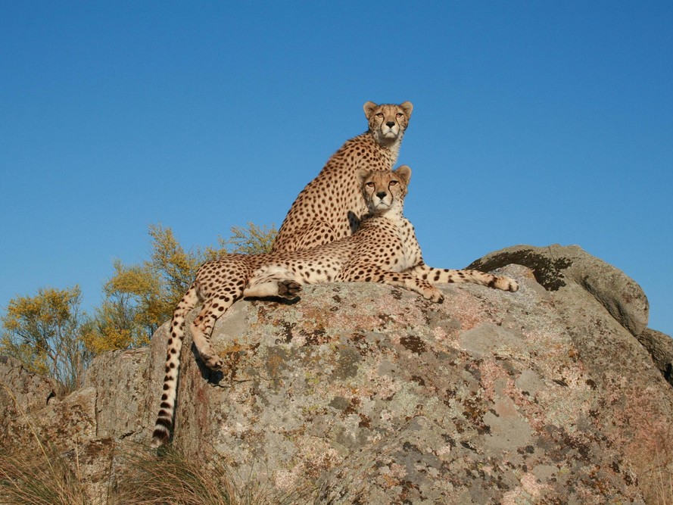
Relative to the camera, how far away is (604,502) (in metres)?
4.92

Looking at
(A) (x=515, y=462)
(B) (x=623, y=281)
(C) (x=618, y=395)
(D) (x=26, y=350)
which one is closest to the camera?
(A) (x=515, y=462)

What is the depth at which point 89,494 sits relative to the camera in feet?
17.6

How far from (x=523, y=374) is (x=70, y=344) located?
11937 millimetres

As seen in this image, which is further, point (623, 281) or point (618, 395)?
point (623, 281)

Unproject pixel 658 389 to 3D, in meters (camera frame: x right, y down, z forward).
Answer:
(2.74, 1.17, 6.46)

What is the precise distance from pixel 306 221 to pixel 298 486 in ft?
12.5

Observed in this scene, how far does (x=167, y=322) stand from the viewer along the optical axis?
7218mm

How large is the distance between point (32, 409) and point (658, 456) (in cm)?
601

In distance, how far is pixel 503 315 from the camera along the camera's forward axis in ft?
19.9

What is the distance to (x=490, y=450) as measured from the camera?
195 inches

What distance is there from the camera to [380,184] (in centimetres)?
751

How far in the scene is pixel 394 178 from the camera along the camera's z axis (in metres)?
7.53

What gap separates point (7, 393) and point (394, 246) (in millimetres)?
4206

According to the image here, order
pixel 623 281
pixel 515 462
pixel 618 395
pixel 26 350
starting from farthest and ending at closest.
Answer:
1. pixel 26 350
2. pixel 623 281
3. pixel 618 395
4. pixel 515 462

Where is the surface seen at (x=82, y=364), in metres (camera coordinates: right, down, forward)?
(-4.73, 2.09, 14.13)

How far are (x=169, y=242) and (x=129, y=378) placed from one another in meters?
9.05

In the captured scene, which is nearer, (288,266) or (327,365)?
(327,365)

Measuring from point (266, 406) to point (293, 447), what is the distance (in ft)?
1.10

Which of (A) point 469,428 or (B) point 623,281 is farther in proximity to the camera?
(B) point 623,281

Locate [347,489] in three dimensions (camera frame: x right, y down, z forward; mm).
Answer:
(60, 1338, 4281)

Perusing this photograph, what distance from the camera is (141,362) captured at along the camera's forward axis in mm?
7550

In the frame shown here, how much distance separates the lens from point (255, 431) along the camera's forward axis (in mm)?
5047
